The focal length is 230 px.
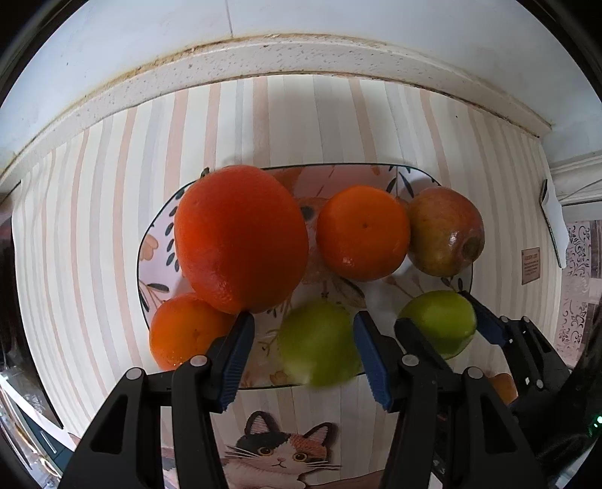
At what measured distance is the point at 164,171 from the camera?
0.563 ft

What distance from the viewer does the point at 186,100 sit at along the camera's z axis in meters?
0.171

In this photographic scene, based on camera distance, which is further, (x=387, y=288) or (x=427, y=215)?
(x=387, y=288)

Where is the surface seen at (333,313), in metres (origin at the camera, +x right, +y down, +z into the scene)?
(0.019, 0.036, 0.140)

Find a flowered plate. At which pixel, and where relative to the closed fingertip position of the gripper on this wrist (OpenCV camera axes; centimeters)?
(151,245), offset (-11.4, -4.3, 1.7)

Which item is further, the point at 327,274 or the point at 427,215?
the point at 327,274

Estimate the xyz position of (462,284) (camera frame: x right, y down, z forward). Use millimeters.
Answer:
(145, 26, 171)

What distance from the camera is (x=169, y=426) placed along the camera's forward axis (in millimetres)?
172

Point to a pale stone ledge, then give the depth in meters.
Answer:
[301,56], 0.158 meters

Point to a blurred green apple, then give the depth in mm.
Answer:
[318,344], 127 mm

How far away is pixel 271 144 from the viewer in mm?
180

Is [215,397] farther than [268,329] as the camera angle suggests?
No

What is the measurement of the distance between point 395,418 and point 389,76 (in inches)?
14.89

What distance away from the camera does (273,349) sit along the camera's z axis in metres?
0.171

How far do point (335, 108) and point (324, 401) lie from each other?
276 mm

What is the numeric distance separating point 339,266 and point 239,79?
0.205 m

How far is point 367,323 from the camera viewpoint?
0.104 meters

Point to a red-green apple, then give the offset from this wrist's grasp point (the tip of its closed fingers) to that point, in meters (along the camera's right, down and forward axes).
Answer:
(444, 231), offset (0.089, -0.049, -0.006)

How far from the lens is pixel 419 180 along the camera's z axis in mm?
165

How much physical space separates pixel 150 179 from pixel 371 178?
0.633 feet

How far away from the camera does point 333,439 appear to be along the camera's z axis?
18.7 centimetres
